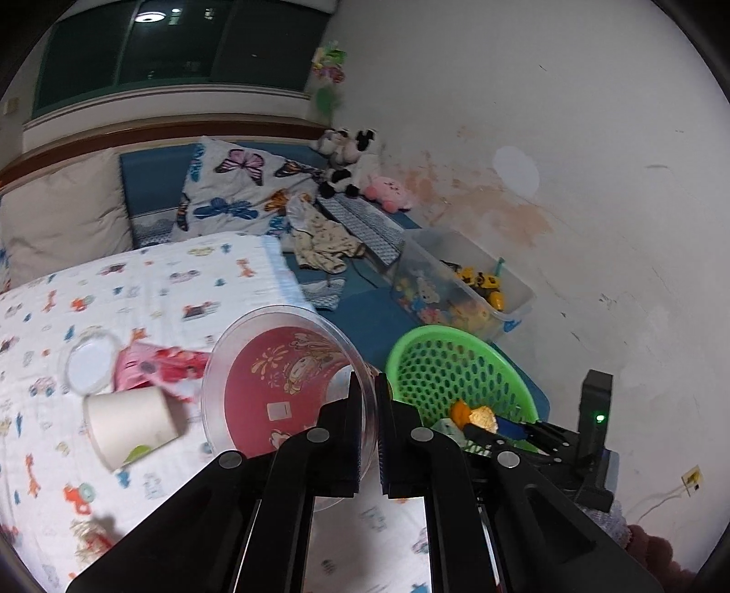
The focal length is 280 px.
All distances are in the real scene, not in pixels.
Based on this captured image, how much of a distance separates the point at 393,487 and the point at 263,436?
0.369 ft

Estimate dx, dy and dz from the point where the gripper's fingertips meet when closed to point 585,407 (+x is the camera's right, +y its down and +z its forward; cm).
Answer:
(17.1, 4.0, 2.6)

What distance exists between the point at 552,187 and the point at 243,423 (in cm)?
100.7

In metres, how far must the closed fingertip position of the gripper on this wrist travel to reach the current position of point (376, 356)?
0.665

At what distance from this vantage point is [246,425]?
0.146 metres

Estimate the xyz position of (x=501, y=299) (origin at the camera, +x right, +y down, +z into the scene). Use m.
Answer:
(0.448, -0.038, 0.842)

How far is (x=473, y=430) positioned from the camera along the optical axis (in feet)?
0.843

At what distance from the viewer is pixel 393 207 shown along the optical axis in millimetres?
1146

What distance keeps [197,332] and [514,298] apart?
0.924 m

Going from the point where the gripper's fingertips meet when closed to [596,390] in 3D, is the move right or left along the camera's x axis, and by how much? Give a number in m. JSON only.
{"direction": "right", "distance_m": 0.175}

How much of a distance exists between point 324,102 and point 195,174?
42.57 inches

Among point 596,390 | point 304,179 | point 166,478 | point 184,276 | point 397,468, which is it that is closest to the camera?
point 397,468

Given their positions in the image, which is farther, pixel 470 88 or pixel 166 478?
pixel 470 88

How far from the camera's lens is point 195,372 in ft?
0.819

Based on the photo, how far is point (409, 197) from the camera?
1.179 meters

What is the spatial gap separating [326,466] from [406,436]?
0.026 metres

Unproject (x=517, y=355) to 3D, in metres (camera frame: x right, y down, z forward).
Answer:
(0.576, 0.169, 0.936)

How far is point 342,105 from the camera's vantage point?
133.3 centimetres

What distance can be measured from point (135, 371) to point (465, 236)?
1086mm

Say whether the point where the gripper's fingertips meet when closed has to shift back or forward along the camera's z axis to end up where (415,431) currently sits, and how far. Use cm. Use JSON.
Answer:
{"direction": "back", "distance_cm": 5.1}

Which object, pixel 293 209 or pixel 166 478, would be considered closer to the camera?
pixel 166 478

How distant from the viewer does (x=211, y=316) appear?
34.0 centimetres

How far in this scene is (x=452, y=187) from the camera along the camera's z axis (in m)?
1.007

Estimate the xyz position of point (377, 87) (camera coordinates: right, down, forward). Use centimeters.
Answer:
(6.9, -115.0, 111.5)

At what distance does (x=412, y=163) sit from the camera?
1.116 m

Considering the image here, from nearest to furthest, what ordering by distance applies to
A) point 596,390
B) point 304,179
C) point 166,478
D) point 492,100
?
point 596,390 → point 166,478 → point 492,100 → point 304,179

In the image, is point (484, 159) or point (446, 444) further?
point (484, 159)
